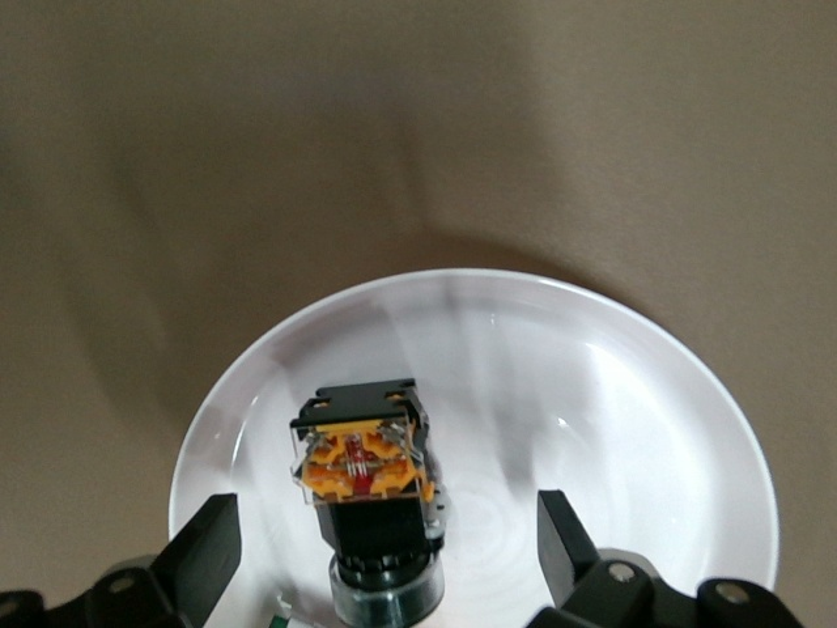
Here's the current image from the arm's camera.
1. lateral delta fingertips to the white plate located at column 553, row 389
right: 5.1 cm
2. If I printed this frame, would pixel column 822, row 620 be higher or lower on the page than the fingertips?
lower
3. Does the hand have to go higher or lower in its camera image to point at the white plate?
up
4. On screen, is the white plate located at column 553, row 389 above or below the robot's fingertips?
above
